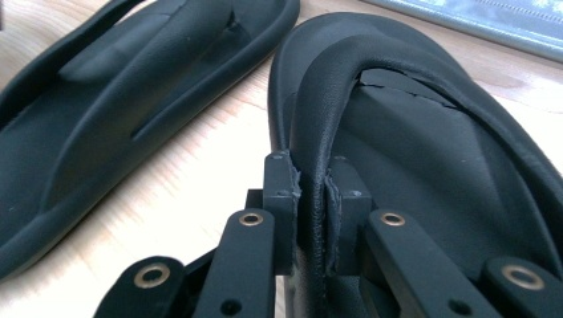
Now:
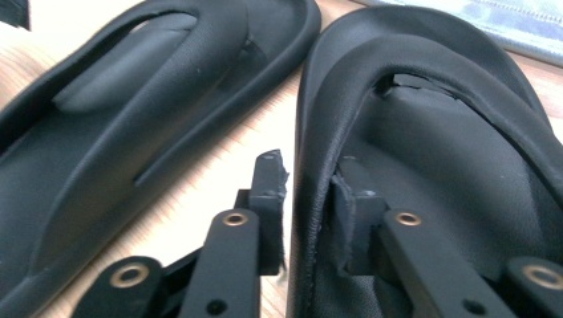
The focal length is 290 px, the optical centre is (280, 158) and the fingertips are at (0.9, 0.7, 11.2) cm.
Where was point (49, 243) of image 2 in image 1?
[58, 184]
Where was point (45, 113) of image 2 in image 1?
[52, 83]
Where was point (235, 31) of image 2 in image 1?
[221, 8]
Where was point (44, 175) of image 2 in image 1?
[51, 135]
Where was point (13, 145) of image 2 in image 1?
[23, 111]
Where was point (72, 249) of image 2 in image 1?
[77, 193]
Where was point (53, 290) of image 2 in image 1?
[59, 231]
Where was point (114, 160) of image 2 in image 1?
[115, 114]
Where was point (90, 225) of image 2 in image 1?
[93, 173]
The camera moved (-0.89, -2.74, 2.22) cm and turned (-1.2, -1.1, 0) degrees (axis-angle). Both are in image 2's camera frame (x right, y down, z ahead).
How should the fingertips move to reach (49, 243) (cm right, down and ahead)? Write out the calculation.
In image 1: (58, 184)
Lens distortion: small
Without the rotation = (58, 184) rotated by (1.2, 1.1, 0) degrees = (67, 178)
Parallax in y = 178 - 243 = -65 px
Pixels from centre = 178 - 158 = 20 px
Depth = (focal length * move down - pixels from centre * move ahead) / parallax = (290 * (-2.74) - 20 * 2.22) / (-65) = (-794.6 - 44.4) / (-65) = -839 / (-65) = 12.9 cm
Right of the camera = (x - centre x) * depth / focal length = (49 - 280) * 12.9 / 290 = -10.3 cm
Down from the camera = (y - centre y) * depth / focal length = (243 - 158) * 12.9 / 290 = 3.8 cm
Offset = (right, down, depth) - fingertips = (-10.3, 3.8, 12.9) - (0.9, 0.7, 11.2) = (-11.2, 3.1, 1.7) cm
If I closed now, would that point be between the fingertips? no
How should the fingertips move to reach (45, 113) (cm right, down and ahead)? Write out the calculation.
In image 1: (52, 83)
Lens distortion: small
Without the rotation = (52, 83) rotated by (1.2, 1.1, 0) degrees = (60, 78)
Parallax in y = 78 - 113 = -35 px
Pixels from centre = 78 - 158 = -80 px
Depth = (focal length * move down - pixels from centre * move ahead) / parallax = (290 * (-2.74) - (-80) * 2.22) / (-35) = (-794.6 - (-177.6)) / (-35) = -617 / (-35) = 17.6 cm
Right of the camera ≈ -14.4 cm
Down from the camera ≈ -2.8 cm
Offset = (right, down, depth) - fingertips = (-14.4, -2.8, 17.6) - (0.9, 0.7, 11.2) = (-15.3, -3.5, 6.4) cm
If I closed now, would that point be between the fingertips? no
